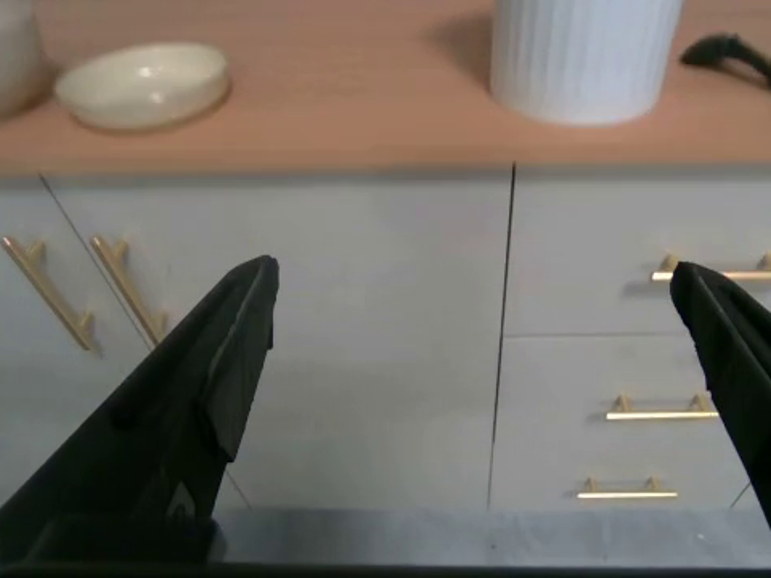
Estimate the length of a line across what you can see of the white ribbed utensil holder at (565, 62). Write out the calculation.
Physical size ≈ 12.7 cm
Edge pixels: (492, 62), (665, 62)
Size in pixels = 665 - 492 = 173 px
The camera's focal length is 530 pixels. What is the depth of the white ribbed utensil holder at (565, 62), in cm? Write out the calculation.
Distance = focal length × physical size / size in pixels = 530 × 12.7 / 173 = 38.9 cm
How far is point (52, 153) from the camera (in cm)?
38.9
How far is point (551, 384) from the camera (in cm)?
61.1
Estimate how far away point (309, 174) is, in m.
0.408
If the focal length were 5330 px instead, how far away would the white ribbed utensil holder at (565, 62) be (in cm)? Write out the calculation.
Distance = focal length × physical size / size in pixels = 5330 × 12.7 / 173 = 391.3 cm
